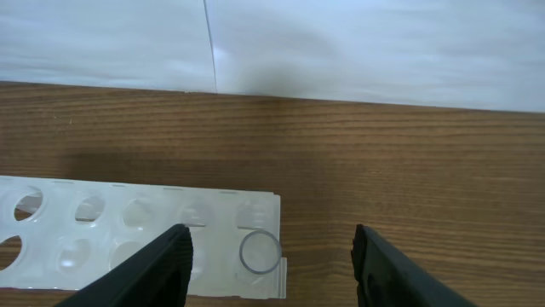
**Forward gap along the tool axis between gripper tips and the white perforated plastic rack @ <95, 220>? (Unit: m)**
It's 0.031m.

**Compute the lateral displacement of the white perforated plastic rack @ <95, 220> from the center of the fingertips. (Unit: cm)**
That's 9.7cm left.

